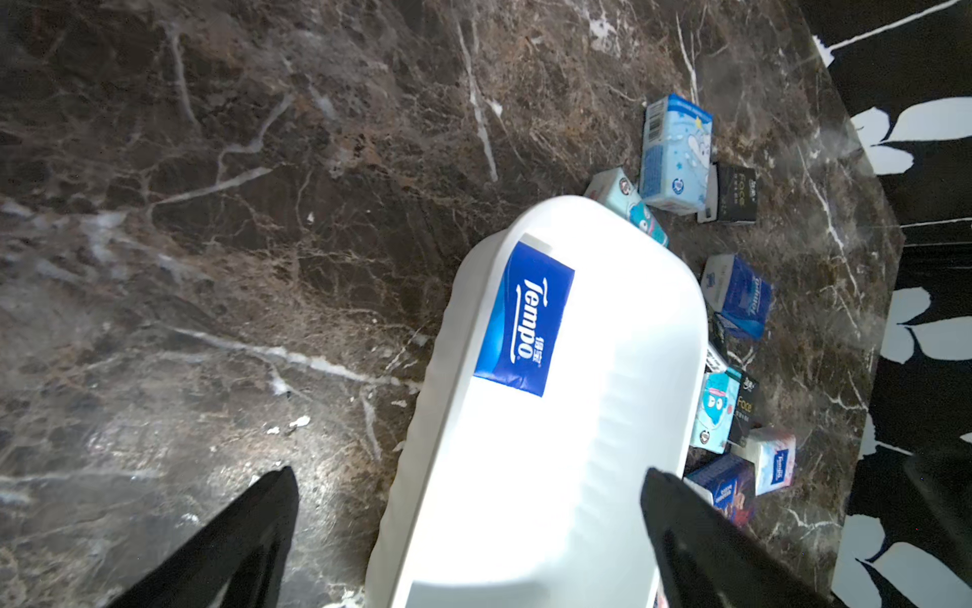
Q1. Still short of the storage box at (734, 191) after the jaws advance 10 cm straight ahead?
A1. Yes.

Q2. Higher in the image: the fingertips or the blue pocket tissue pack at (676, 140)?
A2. In the image, the blue pocket tissue pack at (676, 140) appears higher than the fingertips.

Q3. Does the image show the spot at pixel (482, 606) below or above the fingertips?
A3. In the image, the spot at pixel (482, 606) is below the fingertips.

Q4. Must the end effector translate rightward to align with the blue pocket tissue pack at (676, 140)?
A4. Yes.

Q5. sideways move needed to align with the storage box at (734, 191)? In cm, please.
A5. Around 22.6 cm to the right.

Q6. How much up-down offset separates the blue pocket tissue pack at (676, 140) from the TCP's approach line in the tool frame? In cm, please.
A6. That's 7.0 cm up, gripper frame.

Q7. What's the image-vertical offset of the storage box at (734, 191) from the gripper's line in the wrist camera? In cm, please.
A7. Nudge it 2.9 cm up.

